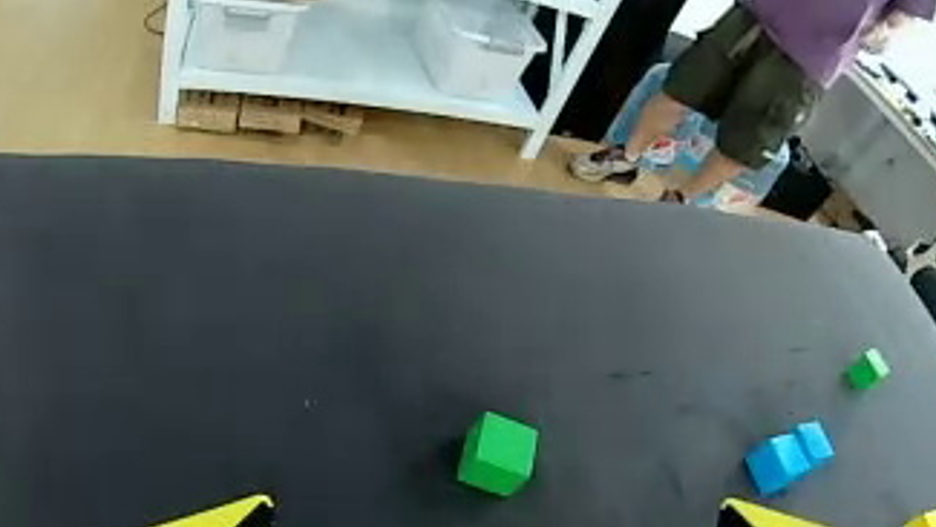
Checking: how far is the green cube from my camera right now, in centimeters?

29.4

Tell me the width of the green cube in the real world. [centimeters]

3.9

